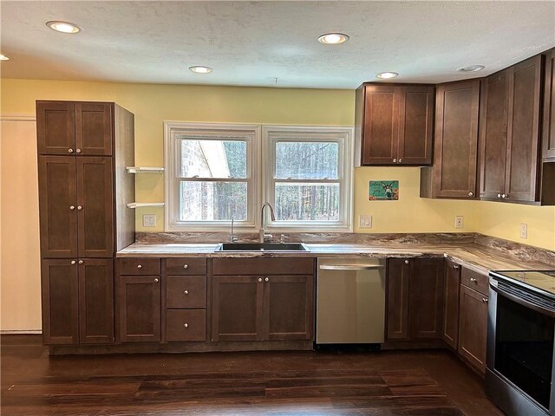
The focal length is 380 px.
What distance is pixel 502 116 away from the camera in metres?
3.05

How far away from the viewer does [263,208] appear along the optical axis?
3766mm

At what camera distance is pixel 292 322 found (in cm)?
335

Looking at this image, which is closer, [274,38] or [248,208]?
[274,38]

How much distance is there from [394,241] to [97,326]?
2.87 metres

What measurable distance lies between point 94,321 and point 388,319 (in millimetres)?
2525

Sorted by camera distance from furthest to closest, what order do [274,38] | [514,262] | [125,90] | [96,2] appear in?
[125,90] > [514,262] > [274,38] > [96,2]

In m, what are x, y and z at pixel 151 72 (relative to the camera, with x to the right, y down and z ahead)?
(-1.07, -1.16, 3.25)

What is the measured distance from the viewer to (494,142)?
3145 millimetres

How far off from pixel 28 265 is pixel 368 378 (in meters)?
3.27

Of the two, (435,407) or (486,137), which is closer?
(435,407)

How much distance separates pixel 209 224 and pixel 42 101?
1756 mm

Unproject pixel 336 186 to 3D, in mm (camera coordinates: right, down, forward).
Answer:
(610, -218, 3916)

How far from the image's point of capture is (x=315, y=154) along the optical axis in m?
3.89

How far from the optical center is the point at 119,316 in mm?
3236

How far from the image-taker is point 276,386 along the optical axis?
2.79 m

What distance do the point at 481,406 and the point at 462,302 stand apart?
30.6 inches

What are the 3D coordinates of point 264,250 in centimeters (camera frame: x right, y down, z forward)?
(-12, 40, 360)

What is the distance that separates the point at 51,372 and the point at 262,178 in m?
2.40

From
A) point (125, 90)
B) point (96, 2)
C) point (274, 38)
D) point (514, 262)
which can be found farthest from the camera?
point (125, 90)

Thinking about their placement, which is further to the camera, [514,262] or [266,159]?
[266,159]

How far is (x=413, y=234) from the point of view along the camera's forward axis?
153 inches

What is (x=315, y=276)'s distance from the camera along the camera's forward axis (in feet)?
10.9
